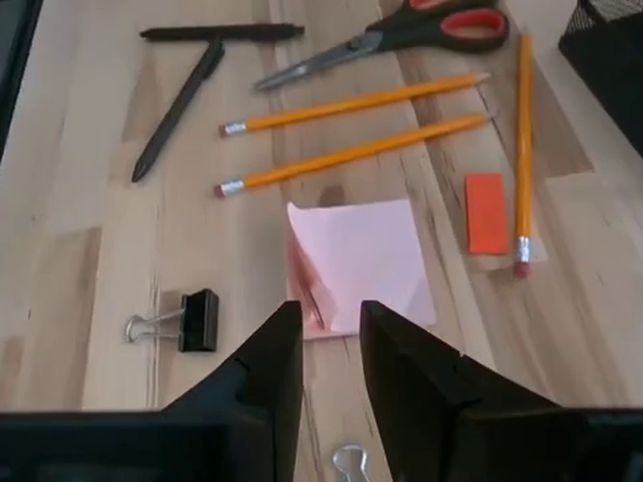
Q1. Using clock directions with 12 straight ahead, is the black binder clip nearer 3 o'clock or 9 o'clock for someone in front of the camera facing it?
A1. 3 o'clock

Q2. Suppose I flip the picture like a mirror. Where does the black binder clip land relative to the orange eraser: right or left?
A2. Right

